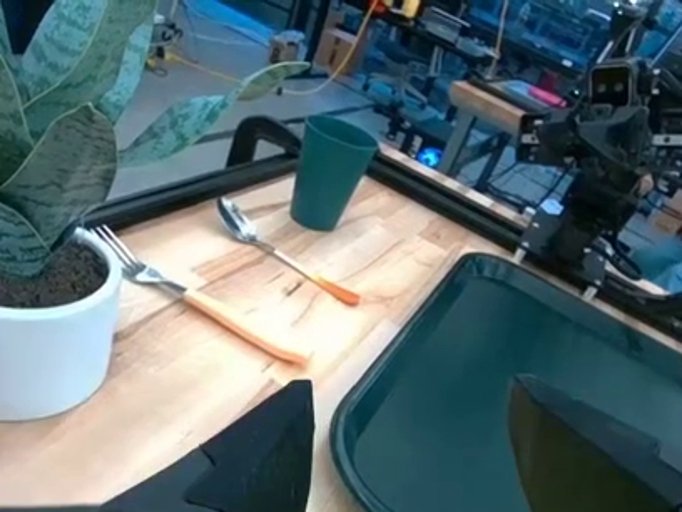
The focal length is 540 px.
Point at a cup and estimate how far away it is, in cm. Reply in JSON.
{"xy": [338, 153], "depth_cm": 55.4}
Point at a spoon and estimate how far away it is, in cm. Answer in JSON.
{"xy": [241, 226], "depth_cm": 53.7}
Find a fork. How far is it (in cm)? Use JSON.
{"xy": [141, 273], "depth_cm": 43.7}
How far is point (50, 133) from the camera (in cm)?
20.7
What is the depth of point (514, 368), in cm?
52.1
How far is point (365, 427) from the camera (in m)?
0.385
